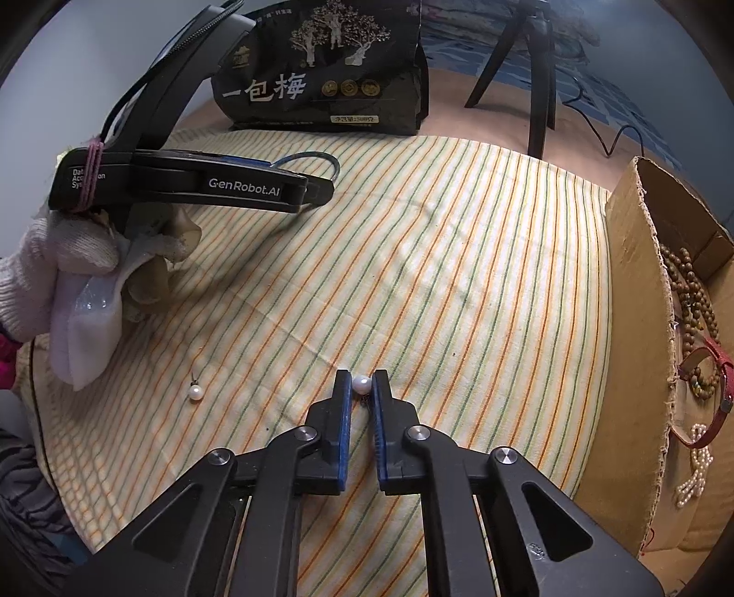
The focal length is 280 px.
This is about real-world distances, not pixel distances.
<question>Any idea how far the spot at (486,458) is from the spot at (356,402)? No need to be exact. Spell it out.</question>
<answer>three inches</answer>
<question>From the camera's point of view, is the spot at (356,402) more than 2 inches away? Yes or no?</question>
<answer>yes</answer>
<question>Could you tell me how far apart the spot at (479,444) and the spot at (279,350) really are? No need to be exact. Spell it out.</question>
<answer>four inches</answer>
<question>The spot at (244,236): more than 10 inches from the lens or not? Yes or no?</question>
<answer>no</answer>
